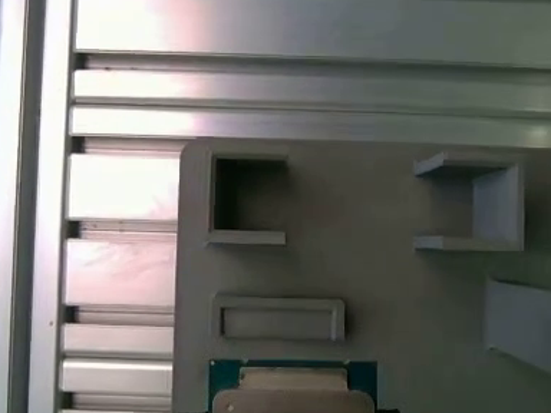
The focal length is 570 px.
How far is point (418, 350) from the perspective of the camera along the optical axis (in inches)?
10.26

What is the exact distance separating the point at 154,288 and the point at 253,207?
60 millimetres

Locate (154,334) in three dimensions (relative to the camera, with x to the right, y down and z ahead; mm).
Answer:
(-57, 60, 264)

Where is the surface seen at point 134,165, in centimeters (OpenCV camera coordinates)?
(-6.7, -1.9, 26.7)

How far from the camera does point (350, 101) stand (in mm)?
273

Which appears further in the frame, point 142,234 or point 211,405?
point 142,234

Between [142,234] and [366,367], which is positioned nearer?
[366,367]

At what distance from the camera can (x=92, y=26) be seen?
0.269m

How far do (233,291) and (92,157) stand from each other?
0.301ft

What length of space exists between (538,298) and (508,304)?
2.6 cm

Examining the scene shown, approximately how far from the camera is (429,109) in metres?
0.274

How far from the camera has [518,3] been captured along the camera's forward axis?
277 millimetres

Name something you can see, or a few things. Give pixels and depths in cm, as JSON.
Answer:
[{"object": "grey tray", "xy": [448, 321], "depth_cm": 26.2}]

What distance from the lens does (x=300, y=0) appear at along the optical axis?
27.3cm

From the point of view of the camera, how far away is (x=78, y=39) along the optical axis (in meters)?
0.268

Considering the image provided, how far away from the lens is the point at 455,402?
10.25 inches

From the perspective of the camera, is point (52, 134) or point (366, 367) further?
point (52, 134)

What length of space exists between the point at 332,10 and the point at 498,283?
0.148m
